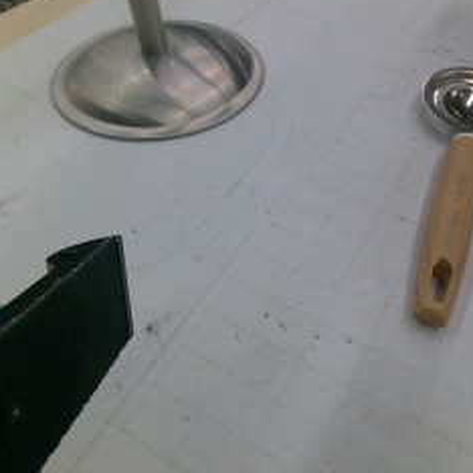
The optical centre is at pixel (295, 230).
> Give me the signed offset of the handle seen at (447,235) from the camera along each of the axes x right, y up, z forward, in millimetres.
(75, -2, 216)
